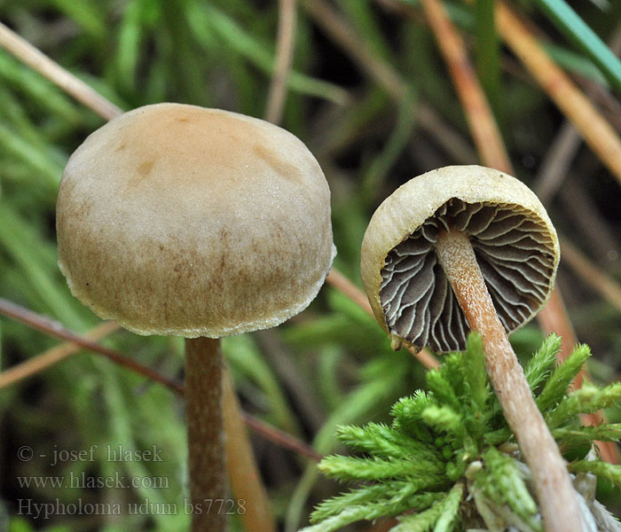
Input: Which object, the mushroom at <195, 246> or the dry straw stem at <366, 308>, has more distance to the camera?
Output: The dry straw stem.
Input: Which object, the point at <302, 28> or the mushroom stem at <205, 434>, has more distance to the camera?
Output: The point at <302, 28>.
Input: How far does the camera sit from the point at <218, 183>?
Output: Approximately 4.6cm.
Input: What's the depth to the point at <514, 241>?
Output: Approximately 5.0cm.
Input: How far off is the point at <143, 273> from whoever took this picture?
Output: Approximately 4.5cm.
